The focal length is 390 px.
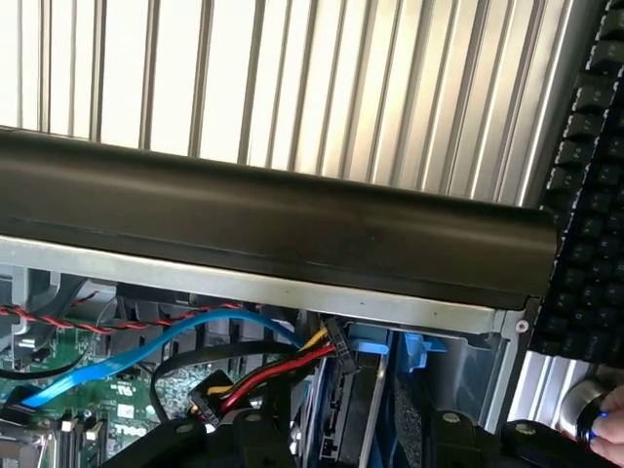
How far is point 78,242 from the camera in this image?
0.462 feet

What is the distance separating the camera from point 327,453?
17.7 cm

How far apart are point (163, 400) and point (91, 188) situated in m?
0.242

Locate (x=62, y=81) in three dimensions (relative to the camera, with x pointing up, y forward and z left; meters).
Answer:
(0.122, 0.294, 0.193)

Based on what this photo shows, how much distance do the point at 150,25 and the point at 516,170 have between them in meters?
0.303

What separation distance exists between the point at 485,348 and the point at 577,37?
25.8 centimetres

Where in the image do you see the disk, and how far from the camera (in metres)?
(343,414), 0.173 metres

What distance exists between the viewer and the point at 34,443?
322 mm

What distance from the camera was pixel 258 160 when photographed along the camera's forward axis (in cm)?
30.3

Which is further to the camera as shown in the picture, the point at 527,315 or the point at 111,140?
the point at 111,140

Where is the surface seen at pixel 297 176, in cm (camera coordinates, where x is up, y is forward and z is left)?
(2.3, 14.4, 0.5)

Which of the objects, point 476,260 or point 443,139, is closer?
point 476,260

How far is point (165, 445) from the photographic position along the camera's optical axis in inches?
3.29

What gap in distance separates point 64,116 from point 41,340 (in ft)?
0.686

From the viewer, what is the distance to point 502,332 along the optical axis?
0.478ft

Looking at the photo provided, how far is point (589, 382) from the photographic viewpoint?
32.9 cm

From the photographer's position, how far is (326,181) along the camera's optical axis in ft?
0.473
